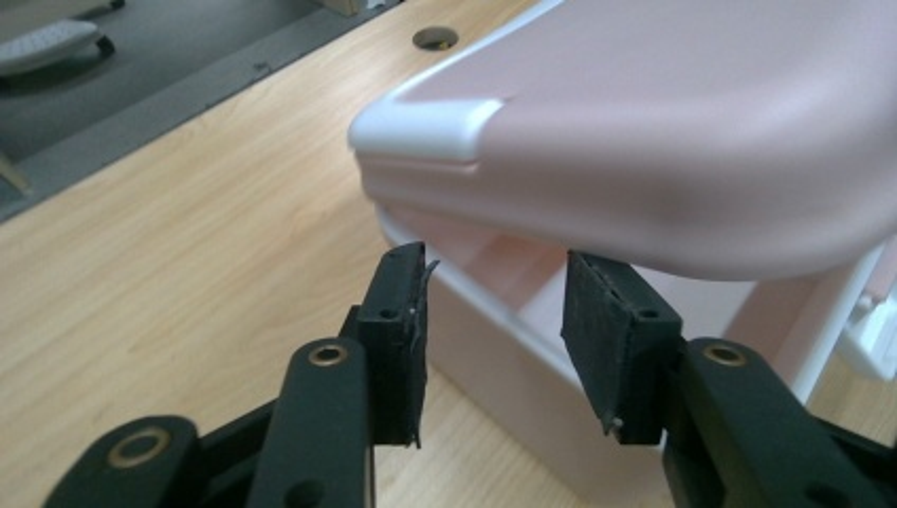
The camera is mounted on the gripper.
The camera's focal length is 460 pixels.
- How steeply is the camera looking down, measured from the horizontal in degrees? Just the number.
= 54
